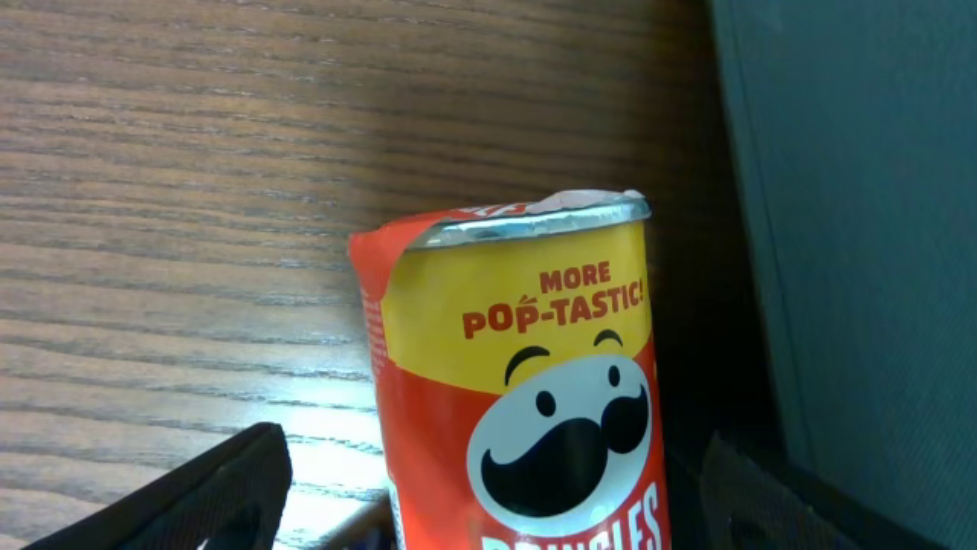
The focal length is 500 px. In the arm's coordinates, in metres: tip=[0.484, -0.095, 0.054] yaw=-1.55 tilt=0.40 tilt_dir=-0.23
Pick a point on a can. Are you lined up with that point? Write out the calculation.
Can: pixel (519, 384)
Spot straight below the gripper: (487, 451)
Offset right in the image ≈ 0.005 m
Offset up in the image ≈ 0.015 m
Image right, in the arm's axes = (cos(yaw), sin(yaw)) = (cos(-1.55), sin(-1.55)) = (0.021, -1.000)
Image up, in the arm's axes = (-sin(yaw), cos(yaw)) = (1.000, 0.021)
Move = offset right · image right + offset up · image up = 0.005 · (0.021, -1.000) + 0.015 · (1.000, 0.021) = (0.015, -0.005) m
Target = tip + move = (0.484, -0.095) + (0.015, -0.005) = (0.499, -0.100) m
Length of the move = √(0.015² + (-0.005)²) = 0.016 m
Lined up (within 0.02 m)? 0.016 < 0.02, so yes
